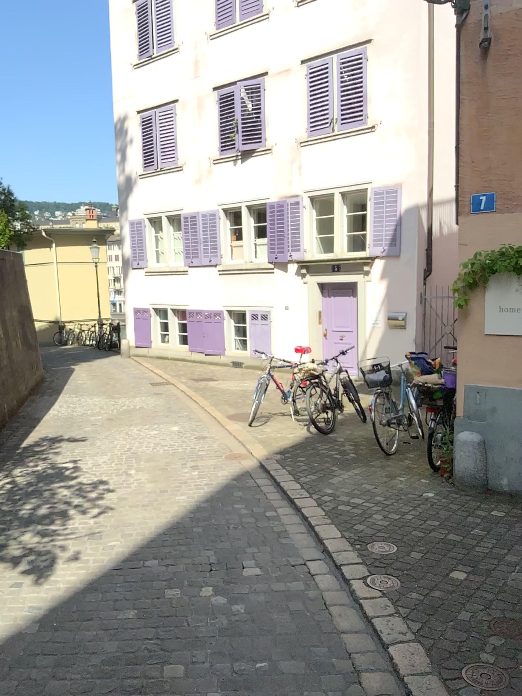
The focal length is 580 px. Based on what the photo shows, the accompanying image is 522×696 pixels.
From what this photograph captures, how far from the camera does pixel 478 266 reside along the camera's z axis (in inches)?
188

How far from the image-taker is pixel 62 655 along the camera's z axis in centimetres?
264

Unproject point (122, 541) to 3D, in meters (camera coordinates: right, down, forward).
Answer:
(-0.95, 1.33, 3.97)

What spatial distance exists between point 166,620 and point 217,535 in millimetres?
1127

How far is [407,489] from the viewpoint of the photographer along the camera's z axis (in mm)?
4953

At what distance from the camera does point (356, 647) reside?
2723mm

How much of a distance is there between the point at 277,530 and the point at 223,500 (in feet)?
2.55

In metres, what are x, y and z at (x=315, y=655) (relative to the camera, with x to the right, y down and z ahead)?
(0.24, 1.42, 2.67)

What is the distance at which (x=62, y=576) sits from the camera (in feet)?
11.2

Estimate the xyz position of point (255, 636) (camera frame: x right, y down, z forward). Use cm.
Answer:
(-3, 141, 282)

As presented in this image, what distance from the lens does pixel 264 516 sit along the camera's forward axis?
443cm

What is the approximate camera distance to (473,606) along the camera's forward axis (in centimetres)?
298

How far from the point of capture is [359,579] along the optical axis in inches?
132

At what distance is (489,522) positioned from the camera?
13.8 ft
